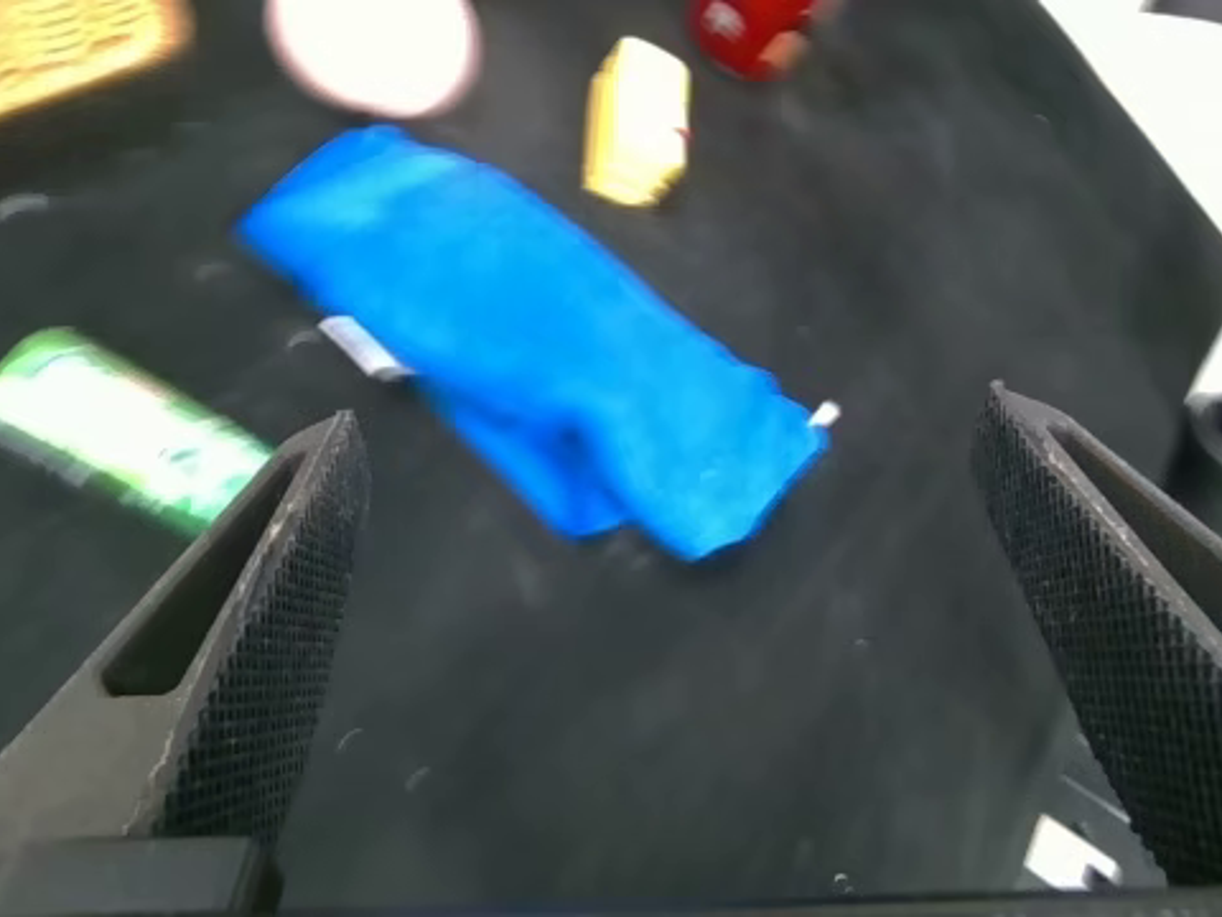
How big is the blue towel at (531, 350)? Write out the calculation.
True size ~ 20.0 cm
Endpoints: (296, 168), (757, 526)
Size in pixels = sqrt((757 - 296)**2 + (526 - 168)**2) = 584 px
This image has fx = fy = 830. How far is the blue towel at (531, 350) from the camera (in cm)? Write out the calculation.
Depth = focal length * true size / size in pixels = 830 * 20.0 / 584 = 28.4 cm
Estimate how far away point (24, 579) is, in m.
0.224
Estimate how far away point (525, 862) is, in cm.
25.7
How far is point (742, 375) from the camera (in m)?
0.295
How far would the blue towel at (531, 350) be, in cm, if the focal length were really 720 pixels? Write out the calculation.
Depth = focal length * true size / size in pixels = 720 * 20.0 / 584 = 24.7 cm
